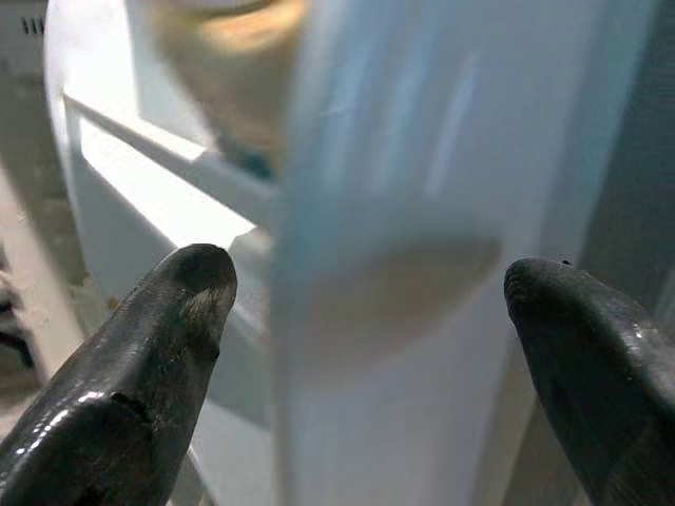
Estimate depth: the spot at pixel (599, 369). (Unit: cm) About 6.7 centimetres
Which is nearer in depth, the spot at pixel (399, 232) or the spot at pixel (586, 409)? The spot at pixel (586, 409)
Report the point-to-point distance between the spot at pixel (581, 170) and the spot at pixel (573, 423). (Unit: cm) About 6.5 centimetres
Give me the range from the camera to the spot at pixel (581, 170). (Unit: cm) About 10.8 centimetres
